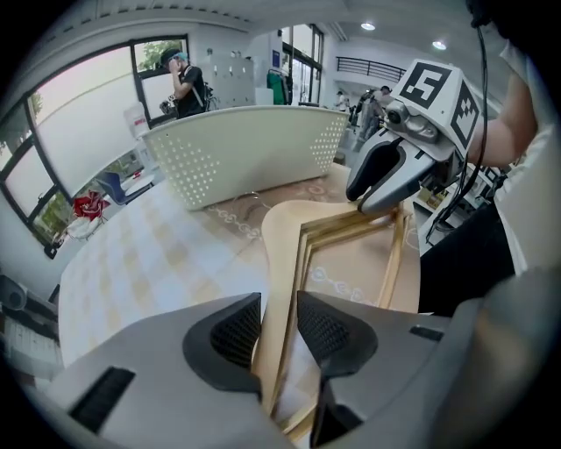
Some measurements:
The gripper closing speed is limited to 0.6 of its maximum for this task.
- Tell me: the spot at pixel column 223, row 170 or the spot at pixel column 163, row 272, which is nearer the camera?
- the spot at pixel column 163, row 272
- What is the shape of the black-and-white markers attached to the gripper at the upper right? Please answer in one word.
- Square
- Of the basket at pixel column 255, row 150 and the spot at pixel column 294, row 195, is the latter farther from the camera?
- yes
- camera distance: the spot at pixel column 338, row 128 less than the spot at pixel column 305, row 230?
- no
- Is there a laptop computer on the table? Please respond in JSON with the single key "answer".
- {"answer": "no"}
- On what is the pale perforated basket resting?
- The pale perforated basket is resting on the table.
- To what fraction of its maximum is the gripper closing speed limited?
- The gripper closing speed is limited to 0.6 of its maximum.
